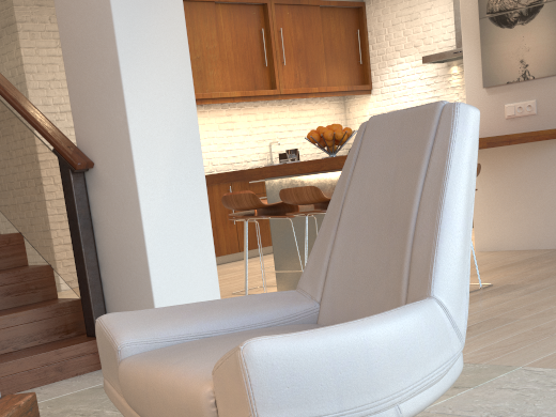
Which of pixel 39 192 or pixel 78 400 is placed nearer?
pixel 78 400

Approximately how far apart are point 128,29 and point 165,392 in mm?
2664

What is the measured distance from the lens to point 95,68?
467 centimetres

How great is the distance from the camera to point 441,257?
2433mm

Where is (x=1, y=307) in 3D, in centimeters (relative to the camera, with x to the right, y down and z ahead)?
(-147, 51, 490)

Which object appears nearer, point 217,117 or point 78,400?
point 78,400

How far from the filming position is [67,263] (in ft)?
16.3

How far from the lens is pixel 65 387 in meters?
4.36

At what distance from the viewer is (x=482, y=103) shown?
805cm

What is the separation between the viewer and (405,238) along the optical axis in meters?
2.56

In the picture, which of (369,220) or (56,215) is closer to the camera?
(369,220)

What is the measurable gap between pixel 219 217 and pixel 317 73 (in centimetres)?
246

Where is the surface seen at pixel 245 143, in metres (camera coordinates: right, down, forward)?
(-0.39, -0.72, 11.17)

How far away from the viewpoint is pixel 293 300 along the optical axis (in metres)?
2.88

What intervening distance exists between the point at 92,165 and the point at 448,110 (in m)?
2.57

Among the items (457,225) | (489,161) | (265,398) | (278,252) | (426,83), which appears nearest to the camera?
(265,398)

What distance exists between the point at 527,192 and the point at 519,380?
4508 millimetres

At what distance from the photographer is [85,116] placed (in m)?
4.78

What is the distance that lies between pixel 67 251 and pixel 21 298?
38 cm

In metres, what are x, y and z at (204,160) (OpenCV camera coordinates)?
(-0.82, -0.51, 10.70)

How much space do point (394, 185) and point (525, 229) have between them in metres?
5.44

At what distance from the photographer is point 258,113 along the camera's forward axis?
447 inches

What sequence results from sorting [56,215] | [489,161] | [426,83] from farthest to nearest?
1. [426,83]
2. [489,161]
3. [56,215]
